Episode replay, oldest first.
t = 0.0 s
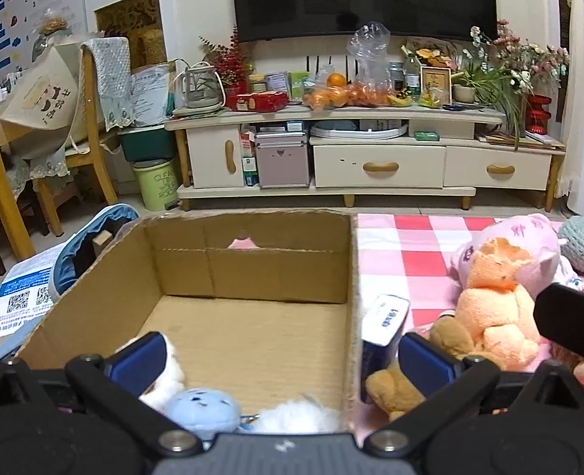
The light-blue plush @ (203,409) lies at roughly 16.7 cm from the camera.
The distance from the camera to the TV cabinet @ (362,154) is 124.3 cm.
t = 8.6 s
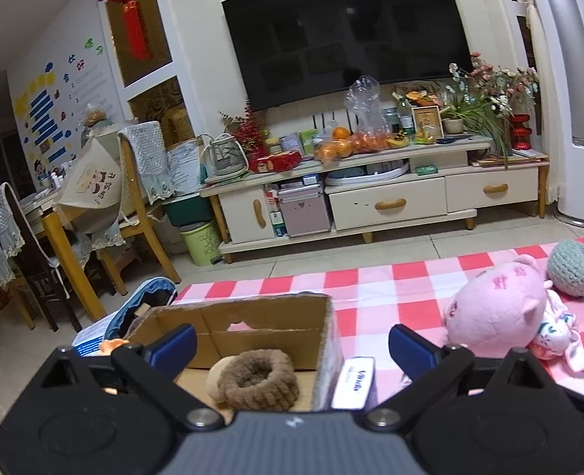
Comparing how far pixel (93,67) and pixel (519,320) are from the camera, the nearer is pixel (519,320).
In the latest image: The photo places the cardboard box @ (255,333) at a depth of 27.7 cm.
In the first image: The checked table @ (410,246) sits 40.6 cm from the camera.
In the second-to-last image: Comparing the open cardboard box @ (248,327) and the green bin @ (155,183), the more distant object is the green bin.
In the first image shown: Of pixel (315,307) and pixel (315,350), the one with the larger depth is pixel (315,307).
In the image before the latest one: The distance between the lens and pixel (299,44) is 132.5 cm.
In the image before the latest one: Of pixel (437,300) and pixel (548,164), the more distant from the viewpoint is pixel (548,164).
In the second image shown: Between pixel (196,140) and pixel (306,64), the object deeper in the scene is pixel (196,140).
